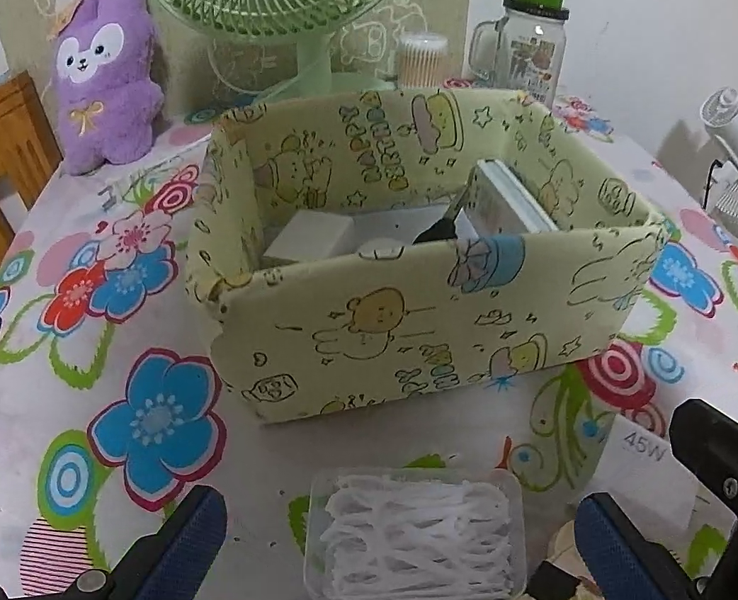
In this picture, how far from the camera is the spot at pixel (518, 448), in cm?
Estimated at 19.3 cm.

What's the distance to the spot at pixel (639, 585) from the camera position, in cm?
Estimated at 5.8 cm.

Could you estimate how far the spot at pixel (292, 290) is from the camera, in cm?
Looks like 13.2 cm.

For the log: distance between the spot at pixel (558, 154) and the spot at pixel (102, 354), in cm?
About 30.1 cm, straight-line.

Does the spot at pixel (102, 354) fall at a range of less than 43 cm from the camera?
yes

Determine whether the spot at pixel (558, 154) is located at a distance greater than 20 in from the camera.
no

